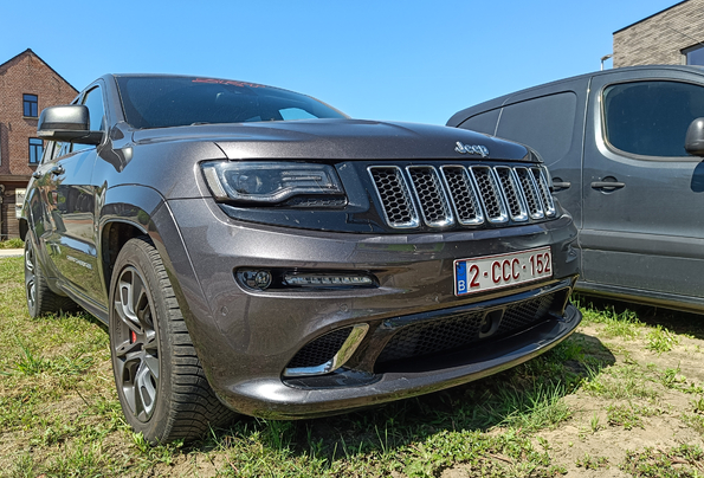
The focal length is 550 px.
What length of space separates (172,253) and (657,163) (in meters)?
2.93

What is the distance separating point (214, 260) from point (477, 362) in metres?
0.95

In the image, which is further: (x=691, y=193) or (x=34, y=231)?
(x=34, y=231)

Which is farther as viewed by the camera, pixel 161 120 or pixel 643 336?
pixel 643 336

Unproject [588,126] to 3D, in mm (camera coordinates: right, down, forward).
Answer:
(1629, -778, 3766)

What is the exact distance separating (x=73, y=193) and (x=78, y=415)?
3.89ft

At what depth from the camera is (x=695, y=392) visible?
2401 millimetres

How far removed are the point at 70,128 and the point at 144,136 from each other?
646mm

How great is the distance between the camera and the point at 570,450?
191 centimetres

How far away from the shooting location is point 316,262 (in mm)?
1612

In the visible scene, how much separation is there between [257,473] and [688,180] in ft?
9.32

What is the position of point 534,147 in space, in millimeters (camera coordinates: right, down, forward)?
(1371, -691, 4116)

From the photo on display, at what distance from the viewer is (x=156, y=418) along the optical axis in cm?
188

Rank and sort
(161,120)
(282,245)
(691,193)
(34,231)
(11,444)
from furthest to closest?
(34,231), (691,193), (161,120), (11,444), (282,245)

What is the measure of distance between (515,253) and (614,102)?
231 centimetres

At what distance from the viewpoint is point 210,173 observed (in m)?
1.71

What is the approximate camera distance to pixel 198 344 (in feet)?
5.63

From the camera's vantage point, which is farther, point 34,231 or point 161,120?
point 34,231

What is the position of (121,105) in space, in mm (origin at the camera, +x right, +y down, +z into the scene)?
(-1126, -649, 2649)

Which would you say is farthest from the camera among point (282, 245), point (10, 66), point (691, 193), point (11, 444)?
point (10, 66)

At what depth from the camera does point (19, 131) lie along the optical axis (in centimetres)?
3012

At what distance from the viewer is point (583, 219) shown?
3.64 meters

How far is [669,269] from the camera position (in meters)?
3.18
